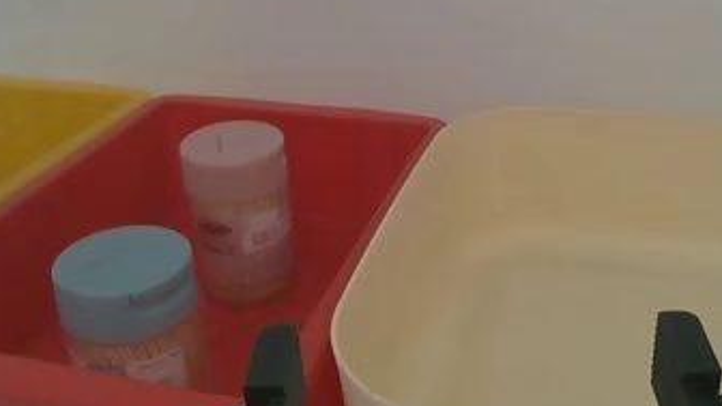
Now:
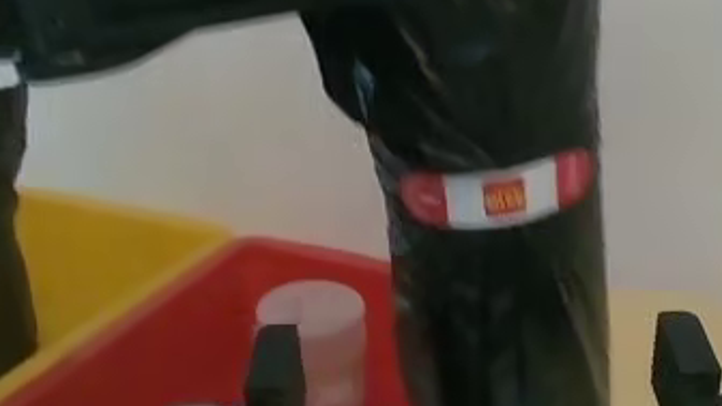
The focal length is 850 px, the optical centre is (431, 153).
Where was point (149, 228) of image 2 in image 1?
[64, 91]
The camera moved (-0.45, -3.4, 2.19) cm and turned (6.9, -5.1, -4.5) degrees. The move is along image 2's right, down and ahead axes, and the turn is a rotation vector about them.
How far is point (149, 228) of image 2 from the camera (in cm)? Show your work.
In image 1: (64, 91)
Lens distortion: small
Without the rotation = (64, 91) rotated by (-6.9, 5.1, 4.5) degrees = (153, 169)
Parallax in y = 169 - 228 = -59 px
Pixels from centre = 169 - 153 = 16 px
Depth = (focal length * move down - pixels from centre * move ahead) / parallax = (850 * (-3.4) - 16 * 2.19) / (-59) = (-2890 - 35.04) / (-59) = -2925.04 / (-59) = 49.6 cm
